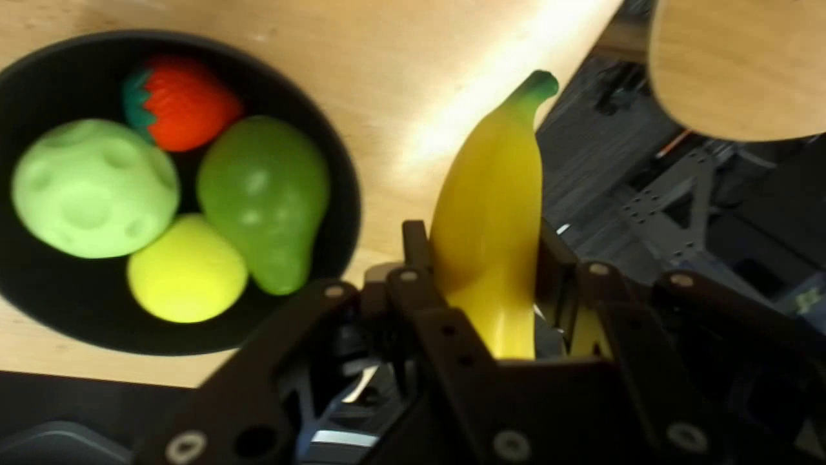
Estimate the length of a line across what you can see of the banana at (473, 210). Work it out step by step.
True size ≈ 3.4 cm
Edges: (435, 208), (541, 216)
Size in pixels = √((541 − 435)² + (216 − 208)²) = 106 px
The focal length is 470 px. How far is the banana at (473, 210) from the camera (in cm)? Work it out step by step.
Depth = focal length × true size / size in pixels = 470 × 3.4 / 106 = 15.1 cm
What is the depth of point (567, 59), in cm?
28.3
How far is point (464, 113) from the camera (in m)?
0.289
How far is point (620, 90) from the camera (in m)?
1.202
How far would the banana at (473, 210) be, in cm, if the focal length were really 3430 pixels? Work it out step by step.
Depth = focal length × true size / size in pixels = 3430 × 3.4 / 106 = 110.0 cm
